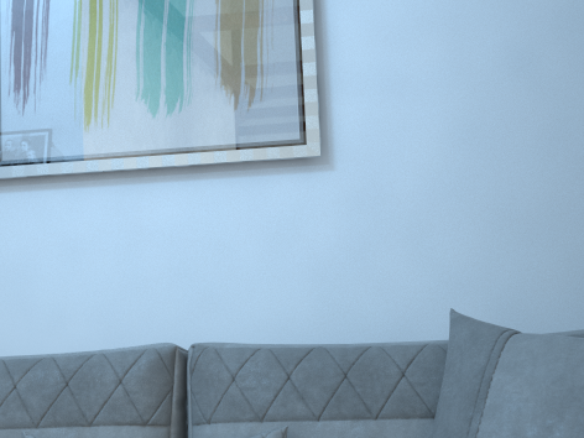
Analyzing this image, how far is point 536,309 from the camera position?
9.27 feet

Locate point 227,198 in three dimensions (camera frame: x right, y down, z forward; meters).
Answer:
(-0.18, -0.06, 2.97)

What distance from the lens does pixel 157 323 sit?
2.97m

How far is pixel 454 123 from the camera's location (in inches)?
114

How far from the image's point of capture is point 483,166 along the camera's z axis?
2.87 m

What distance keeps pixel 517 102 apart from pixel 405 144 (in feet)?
1.02

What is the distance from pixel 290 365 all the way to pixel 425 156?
2.77 feet

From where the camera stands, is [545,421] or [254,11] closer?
[545,421]

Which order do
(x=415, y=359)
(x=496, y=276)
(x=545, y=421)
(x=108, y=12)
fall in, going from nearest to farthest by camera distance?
(x=545, y=421), (x=415, y=359), (x=496, y=276), (x=108, y=12)

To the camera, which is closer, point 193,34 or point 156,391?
point 156,391

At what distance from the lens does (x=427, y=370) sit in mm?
2231

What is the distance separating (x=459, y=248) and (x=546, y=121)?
395 millimetres

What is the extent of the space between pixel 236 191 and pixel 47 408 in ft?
2.91

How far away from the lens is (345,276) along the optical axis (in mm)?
2905

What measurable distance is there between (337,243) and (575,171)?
0.64 metres

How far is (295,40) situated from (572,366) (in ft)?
4.37

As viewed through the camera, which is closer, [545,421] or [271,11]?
[545,421]

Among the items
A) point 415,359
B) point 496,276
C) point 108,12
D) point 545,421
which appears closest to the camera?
point 545,421

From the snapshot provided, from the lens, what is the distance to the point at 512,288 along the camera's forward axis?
284cm

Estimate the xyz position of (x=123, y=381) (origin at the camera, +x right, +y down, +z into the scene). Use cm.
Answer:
(-36, 34, 232)

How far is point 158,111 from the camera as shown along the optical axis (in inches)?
118

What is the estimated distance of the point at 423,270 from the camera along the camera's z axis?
2.87 metres

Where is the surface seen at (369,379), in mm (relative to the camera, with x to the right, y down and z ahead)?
(155, 322, 2242)
